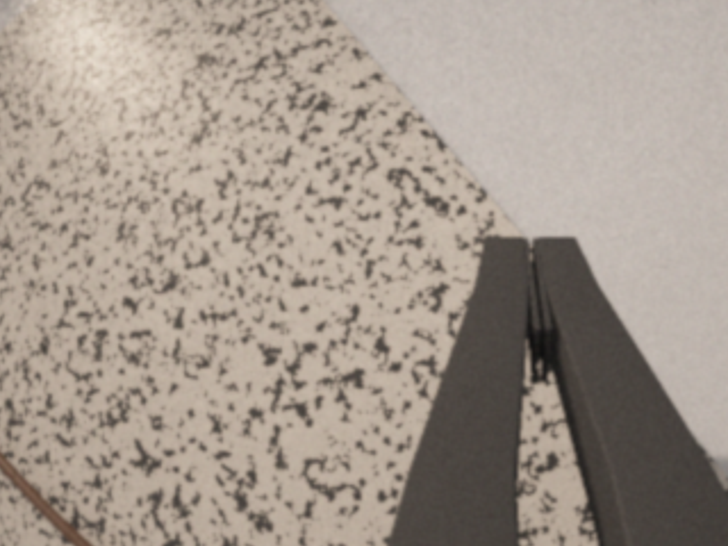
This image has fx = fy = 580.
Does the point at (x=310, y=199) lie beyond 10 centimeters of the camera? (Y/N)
Y
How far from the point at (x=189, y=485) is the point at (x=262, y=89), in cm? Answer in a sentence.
That's roughly 15.5 centimeters.
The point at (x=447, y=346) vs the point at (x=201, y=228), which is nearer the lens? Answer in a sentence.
Pretty sure it's the point at (x=447, y=346).
